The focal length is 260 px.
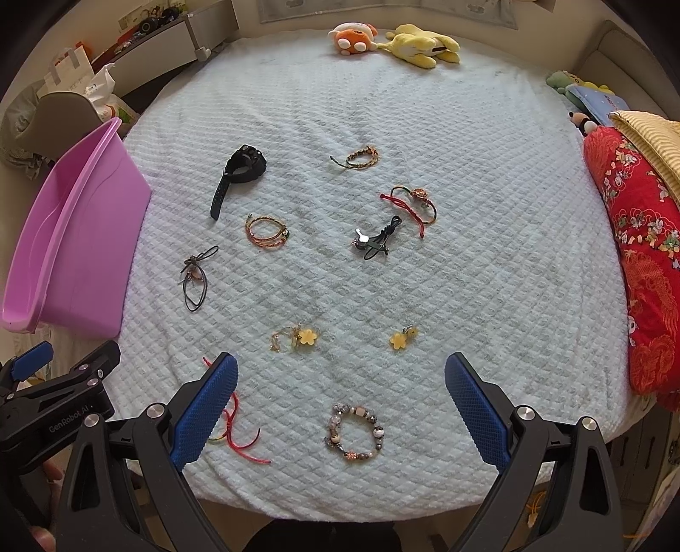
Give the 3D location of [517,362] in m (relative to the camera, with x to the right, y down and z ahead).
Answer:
(0.232, 0.096, 0.277)

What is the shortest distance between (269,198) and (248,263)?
111 mm

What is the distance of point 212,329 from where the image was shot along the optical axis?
0.990 ft

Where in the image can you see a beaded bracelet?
(356, 432)

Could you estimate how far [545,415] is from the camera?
248mm

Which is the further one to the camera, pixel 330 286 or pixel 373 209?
pixel 373 209

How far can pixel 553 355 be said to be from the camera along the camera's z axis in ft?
0.889

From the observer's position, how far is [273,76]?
20.34 inches

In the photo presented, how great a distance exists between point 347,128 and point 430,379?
0.439 m

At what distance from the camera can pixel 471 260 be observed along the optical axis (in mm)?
322

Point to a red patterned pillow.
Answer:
(637, 254)

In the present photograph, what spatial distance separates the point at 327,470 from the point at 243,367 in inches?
6.21

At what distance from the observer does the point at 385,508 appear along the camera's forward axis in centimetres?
22.9

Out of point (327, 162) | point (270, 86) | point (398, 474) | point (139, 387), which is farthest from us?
point (270, 86)

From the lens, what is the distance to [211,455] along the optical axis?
9.64 inches

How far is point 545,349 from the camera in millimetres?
276

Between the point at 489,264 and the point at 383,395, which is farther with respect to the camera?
the point at 489,264

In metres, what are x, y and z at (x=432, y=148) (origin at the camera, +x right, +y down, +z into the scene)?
(0.161, -0.249, 0.394)

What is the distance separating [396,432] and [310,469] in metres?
0.109
